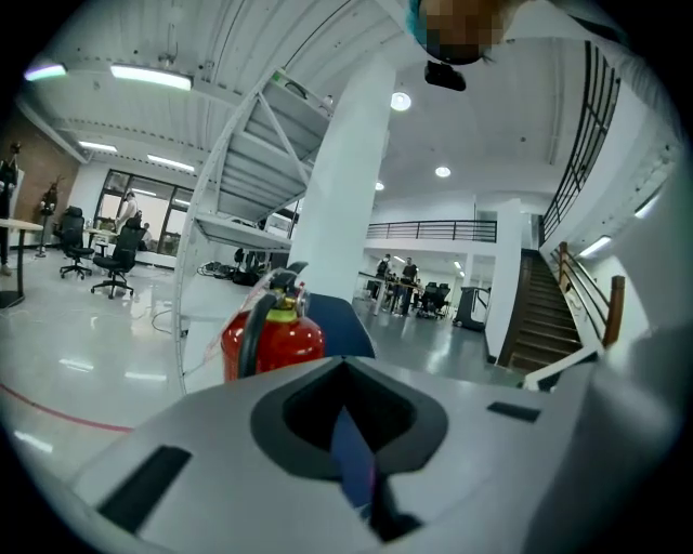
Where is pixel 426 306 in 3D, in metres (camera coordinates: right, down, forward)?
(2.259, 0.834, 4.271)

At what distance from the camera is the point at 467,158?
348.4 centimetres

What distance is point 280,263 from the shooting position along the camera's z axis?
5.294 ft

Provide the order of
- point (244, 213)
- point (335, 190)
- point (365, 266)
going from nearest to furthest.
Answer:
point (335, 190) < point (244, 213) < point (365, 266)

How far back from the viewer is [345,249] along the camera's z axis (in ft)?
2.184

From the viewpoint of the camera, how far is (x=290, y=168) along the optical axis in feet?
2.569

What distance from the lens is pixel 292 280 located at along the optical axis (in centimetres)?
19.7

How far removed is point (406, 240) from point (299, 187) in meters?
5.936

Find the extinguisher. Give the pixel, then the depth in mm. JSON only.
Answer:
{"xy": [284, 339], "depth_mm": 148}

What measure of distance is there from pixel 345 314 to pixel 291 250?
0.366 metres

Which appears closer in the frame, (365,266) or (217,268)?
(217,268)

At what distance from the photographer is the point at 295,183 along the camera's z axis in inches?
37.41

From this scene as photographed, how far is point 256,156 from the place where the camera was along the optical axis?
68.8 centimetres

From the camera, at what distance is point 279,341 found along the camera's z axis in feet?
0.474

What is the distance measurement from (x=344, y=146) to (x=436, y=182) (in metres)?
6.086

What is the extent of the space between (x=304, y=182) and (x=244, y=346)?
0.839m

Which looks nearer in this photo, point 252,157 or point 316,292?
point 316,292

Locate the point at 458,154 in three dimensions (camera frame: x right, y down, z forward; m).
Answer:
(3.259, -3.555, 3.482)
